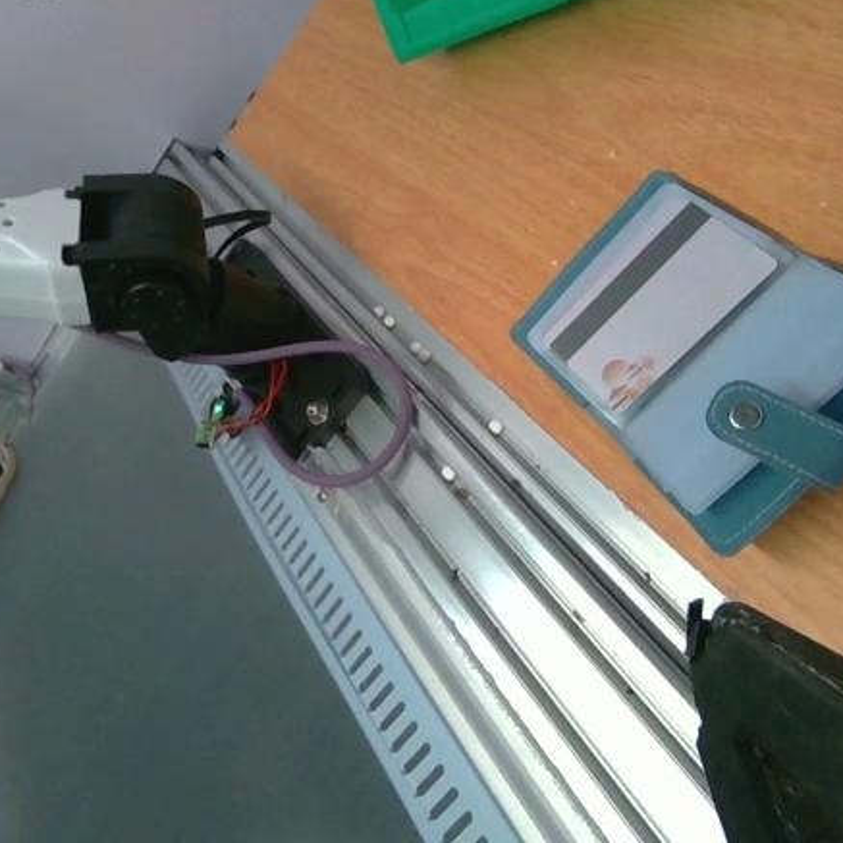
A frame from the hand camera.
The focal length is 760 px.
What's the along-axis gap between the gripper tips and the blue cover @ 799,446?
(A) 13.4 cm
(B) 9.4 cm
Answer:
A
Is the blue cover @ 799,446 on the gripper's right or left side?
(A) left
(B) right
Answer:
B
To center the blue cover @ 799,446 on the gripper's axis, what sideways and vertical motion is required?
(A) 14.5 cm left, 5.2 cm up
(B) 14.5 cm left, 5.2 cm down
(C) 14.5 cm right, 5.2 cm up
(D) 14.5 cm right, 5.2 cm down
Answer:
D
